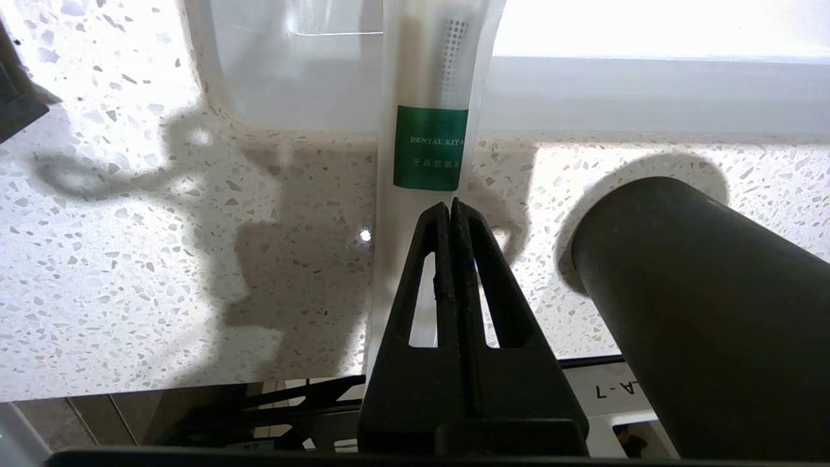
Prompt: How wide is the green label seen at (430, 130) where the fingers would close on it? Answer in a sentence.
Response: The width of the green label seen at (430, 130) is 2.3 cm.

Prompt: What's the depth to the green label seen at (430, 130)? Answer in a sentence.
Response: The green label seen at (430, 130) is at a depth of 13.8 cm.

